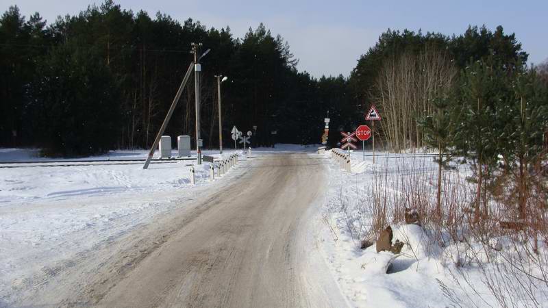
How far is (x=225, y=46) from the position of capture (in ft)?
215

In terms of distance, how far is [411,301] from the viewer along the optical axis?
5.24 m

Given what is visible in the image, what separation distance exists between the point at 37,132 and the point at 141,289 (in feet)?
143

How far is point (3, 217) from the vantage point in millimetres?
11422

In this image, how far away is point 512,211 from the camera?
754 centimetres

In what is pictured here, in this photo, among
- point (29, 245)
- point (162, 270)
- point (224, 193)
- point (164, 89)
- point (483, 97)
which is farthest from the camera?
point (164, 89)

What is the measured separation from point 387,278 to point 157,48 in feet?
184

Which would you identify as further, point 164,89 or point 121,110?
point 164,89

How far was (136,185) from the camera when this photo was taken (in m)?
19.1

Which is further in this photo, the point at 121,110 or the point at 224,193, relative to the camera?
the point at 121,110

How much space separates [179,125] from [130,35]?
14.6 metres

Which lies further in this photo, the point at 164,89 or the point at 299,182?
the point at 164,89

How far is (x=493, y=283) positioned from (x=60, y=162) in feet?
104

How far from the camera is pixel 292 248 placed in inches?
325

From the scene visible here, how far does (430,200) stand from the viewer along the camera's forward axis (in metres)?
9.88

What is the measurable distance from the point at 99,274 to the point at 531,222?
21.2ft

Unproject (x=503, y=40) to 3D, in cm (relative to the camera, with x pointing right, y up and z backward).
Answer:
(2828, 1395, -5362)

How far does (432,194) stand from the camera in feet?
41.6

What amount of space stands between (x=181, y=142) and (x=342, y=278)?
32.2 meters

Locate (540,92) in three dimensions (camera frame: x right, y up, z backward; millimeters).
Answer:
(6265, 1440, -10234)

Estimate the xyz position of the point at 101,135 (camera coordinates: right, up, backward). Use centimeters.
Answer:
(-1787, 195, -4522)

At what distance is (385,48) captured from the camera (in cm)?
5947

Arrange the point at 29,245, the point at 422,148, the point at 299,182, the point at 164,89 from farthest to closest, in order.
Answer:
the point at 164,89 > the point at 422,148 > the point at 299,182 > the point at 29,245
